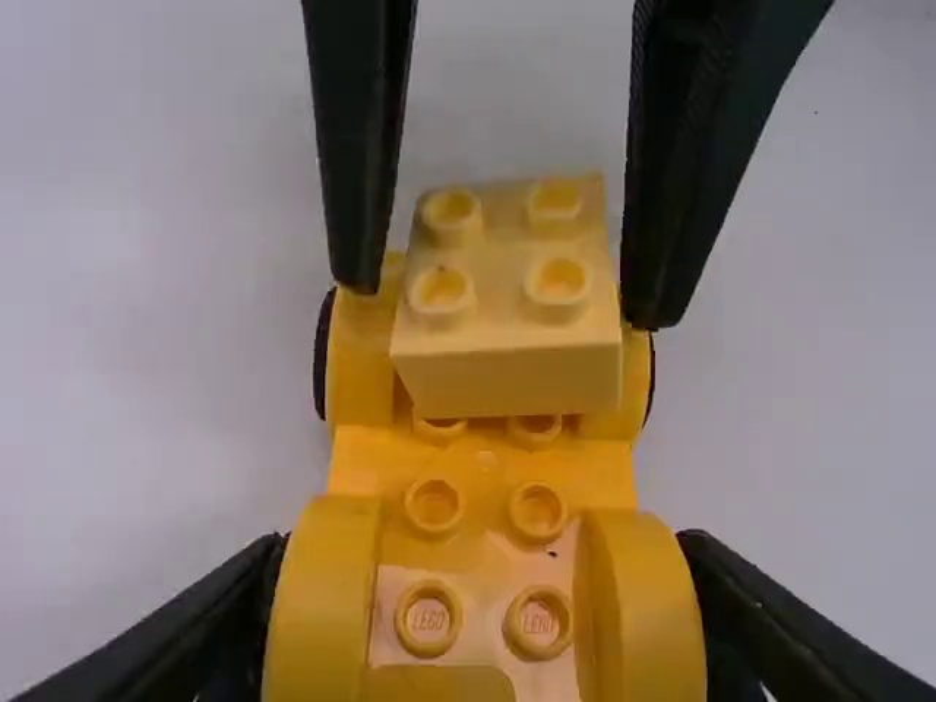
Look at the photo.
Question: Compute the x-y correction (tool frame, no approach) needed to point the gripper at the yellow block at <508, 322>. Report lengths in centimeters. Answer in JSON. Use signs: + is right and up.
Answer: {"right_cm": 0.3, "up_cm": 4.2}

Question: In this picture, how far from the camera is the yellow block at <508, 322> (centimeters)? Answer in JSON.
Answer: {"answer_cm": 8.0}

